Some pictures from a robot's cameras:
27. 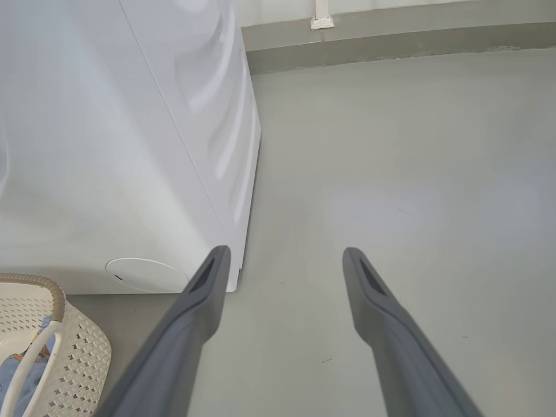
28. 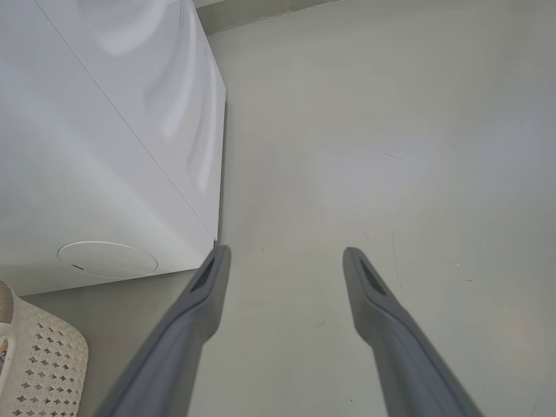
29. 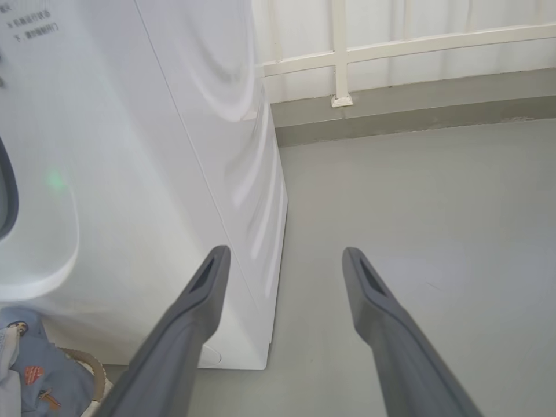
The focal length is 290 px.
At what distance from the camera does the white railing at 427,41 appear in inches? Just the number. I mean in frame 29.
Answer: 31.1
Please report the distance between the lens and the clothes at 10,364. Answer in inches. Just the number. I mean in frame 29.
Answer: 10.6
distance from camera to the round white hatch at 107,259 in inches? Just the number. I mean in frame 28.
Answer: 12.9
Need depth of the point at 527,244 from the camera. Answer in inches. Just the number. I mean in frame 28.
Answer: 12.0
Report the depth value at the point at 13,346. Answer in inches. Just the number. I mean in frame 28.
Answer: 10.0
